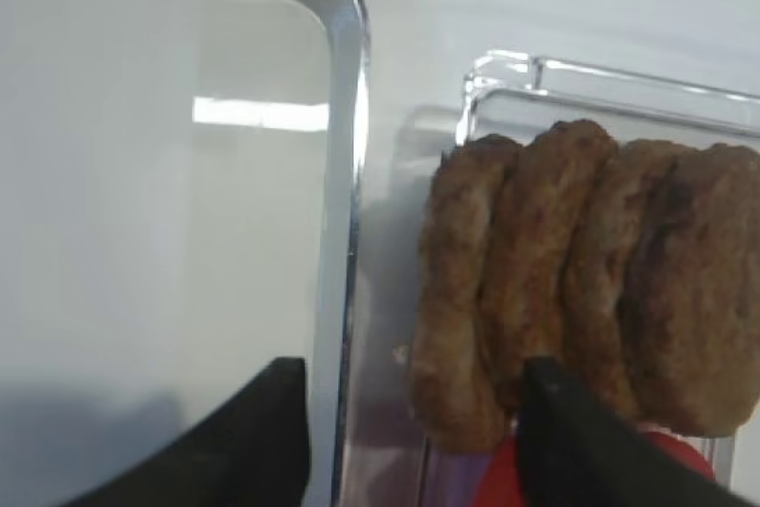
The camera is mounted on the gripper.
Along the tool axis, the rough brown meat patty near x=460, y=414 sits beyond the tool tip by 1.3 inches.
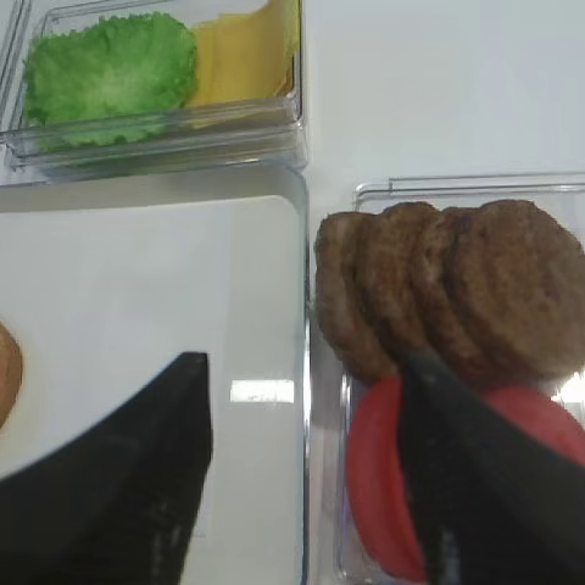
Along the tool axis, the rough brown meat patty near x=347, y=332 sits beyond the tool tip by 5.1 inches.
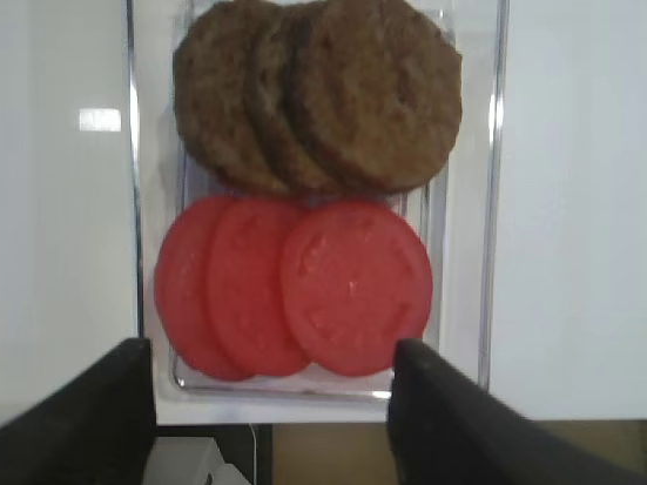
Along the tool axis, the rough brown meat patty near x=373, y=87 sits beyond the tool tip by 5.5 inches.
